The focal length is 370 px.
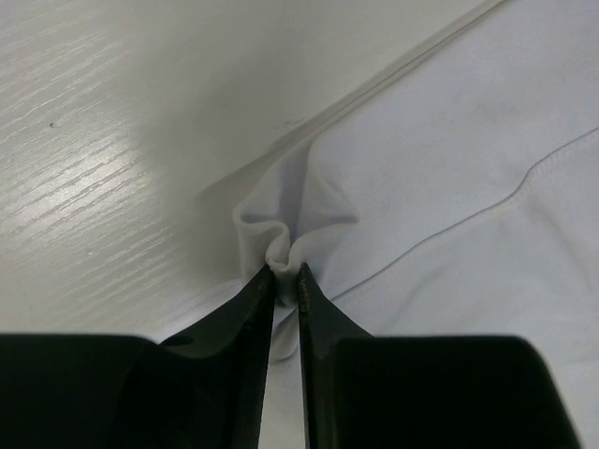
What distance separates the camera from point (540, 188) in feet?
0.562

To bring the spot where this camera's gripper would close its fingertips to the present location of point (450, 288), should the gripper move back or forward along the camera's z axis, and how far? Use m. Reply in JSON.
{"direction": "forward", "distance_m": 0.034}

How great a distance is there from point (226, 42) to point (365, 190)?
0.075 meters

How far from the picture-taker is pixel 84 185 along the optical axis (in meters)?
0.122

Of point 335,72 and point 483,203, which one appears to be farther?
point 483,203

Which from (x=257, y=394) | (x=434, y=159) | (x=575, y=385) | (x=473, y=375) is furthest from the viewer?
(x=575, y=385)

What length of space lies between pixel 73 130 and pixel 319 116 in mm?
81

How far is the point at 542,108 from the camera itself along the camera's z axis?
156 mm

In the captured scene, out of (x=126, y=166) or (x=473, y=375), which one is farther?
(x=126, y=166)

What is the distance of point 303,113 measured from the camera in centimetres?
13.1

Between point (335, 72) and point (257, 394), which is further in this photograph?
point (335, 72)

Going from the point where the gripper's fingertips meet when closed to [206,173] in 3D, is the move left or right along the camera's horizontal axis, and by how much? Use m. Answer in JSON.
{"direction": "left", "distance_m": 0.027}

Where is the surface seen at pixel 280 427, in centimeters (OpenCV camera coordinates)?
(-1.0, 10.2, 18.7)

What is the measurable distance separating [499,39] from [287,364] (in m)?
0.163

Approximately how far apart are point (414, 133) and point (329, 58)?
0.046 meters

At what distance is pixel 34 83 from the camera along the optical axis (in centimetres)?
10.8

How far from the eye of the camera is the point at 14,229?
12.2 cm

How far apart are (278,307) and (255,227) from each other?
0.125ft

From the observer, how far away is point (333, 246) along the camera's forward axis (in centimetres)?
15.8

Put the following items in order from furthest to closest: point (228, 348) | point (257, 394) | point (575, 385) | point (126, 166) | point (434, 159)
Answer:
1. point (575, 385)
2. point (434, 159)
3. point (126, 166)
4. point (257, 394)
5. point (228, 348)

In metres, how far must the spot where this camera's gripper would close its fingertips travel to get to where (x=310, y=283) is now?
0.032

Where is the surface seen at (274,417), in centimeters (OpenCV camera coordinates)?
(-1.2, 9.5, 18.3)

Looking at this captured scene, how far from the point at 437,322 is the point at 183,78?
16.2 cm

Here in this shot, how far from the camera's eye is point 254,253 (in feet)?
0.487

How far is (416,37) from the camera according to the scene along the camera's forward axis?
0.131 m

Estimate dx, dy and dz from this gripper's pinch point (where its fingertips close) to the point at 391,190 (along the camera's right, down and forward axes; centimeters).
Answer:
(4.5, -3.3, 0.6)

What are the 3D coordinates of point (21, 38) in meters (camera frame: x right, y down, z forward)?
(-0.079, -0.054, 0.104)
